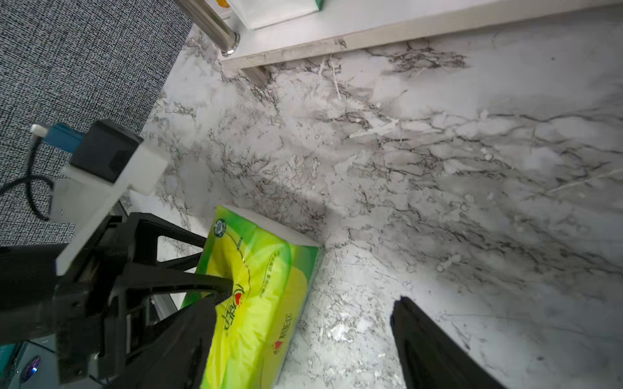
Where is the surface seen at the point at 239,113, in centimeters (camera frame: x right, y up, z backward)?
(-10.1, 11.1, -34.4)

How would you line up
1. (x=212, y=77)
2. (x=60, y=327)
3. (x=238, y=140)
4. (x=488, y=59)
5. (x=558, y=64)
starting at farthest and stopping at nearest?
(x=212, y=77), (x=238, y=140), (x=488, y=59), (x=558, y=64), (x=60, y=327)

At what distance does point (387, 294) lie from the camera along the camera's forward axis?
18.3cm

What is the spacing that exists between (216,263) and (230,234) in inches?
1.08

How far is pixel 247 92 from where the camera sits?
348 mm

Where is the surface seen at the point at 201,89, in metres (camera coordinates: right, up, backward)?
(-0.194, 0.178, -0.420)

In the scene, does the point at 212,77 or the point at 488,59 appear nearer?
the point at 488,59

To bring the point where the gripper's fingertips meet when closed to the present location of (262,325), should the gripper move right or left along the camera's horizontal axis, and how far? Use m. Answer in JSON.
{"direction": "left", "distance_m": 0.030}

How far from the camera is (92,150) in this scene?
0.153 metres

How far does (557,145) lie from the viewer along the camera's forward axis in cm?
15.3

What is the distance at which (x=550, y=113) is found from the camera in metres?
0.158

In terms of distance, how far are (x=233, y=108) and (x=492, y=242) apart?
35.6cm

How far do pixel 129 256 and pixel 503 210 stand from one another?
0.288 m

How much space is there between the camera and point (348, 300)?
0.197 m

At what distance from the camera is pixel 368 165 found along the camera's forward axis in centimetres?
21.8

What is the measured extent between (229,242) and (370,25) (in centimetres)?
20.6

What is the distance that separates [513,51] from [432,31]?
0.266ft

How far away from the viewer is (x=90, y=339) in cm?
13.7

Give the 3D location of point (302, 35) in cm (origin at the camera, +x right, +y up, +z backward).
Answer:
(0.0, 13.8, -21.1)

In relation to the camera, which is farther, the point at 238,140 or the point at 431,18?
the point at 238,140

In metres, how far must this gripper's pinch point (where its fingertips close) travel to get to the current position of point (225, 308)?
0.112

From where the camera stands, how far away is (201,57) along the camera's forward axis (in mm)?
452

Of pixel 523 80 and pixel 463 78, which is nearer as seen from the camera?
pixel 523 80

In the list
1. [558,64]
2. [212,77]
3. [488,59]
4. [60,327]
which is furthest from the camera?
[212,77]

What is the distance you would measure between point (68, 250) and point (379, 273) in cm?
23.1

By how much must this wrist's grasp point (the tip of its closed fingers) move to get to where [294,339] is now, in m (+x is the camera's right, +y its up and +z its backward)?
(-0.009, -0.087, -0.118)

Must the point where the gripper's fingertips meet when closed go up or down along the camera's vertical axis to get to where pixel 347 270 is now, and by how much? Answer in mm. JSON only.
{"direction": "down", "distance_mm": 20}
